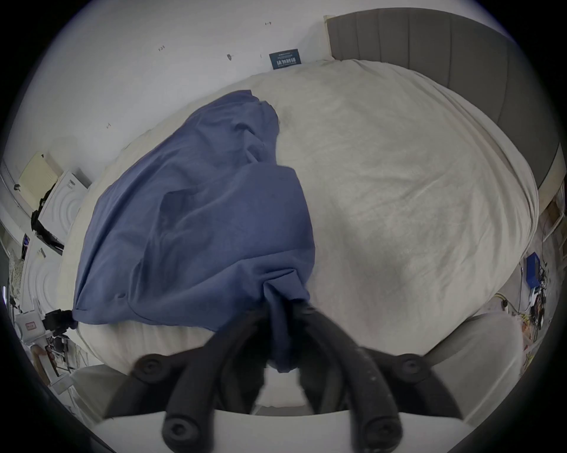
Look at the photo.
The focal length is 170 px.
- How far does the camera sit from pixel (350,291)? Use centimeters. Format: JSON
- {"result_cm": 11.1}
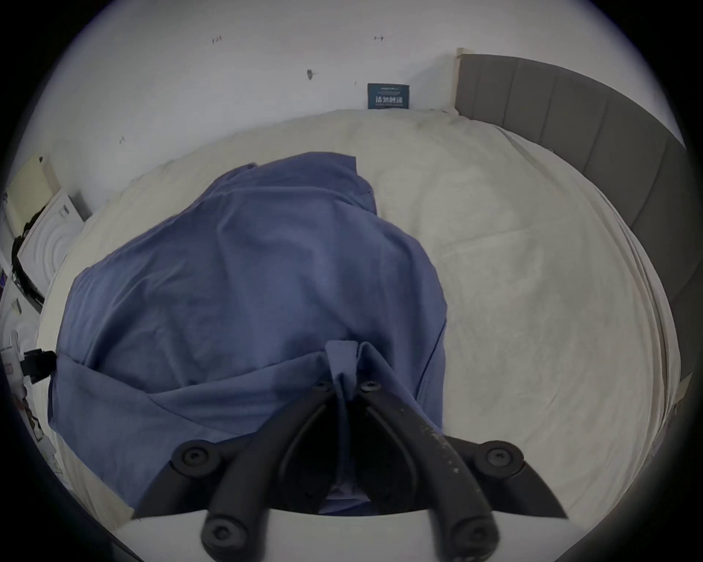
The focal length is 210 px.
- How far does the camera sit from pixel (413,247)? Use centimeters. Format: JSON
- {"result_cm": 11.9}
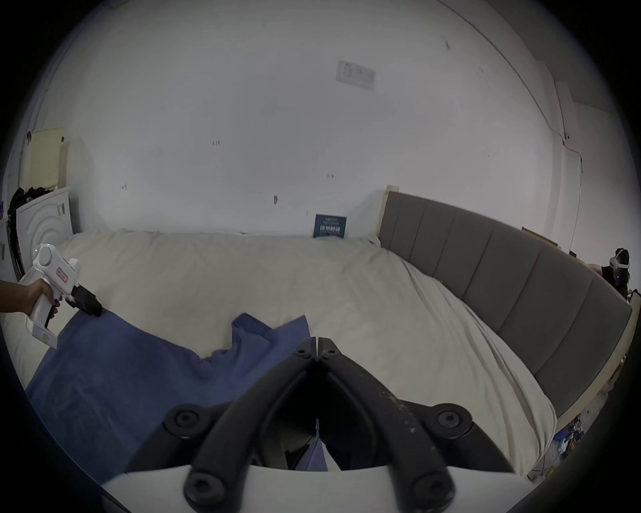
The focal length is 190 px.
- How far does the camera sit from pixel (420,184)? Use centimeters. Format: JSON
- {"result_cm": 105.7}
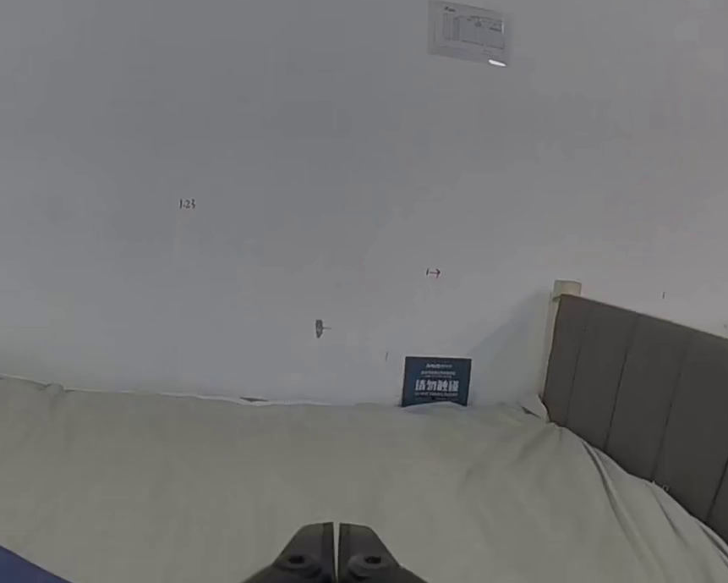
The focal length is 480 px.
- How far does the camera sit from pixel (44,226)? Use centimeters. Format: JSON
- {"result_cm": 105.7}
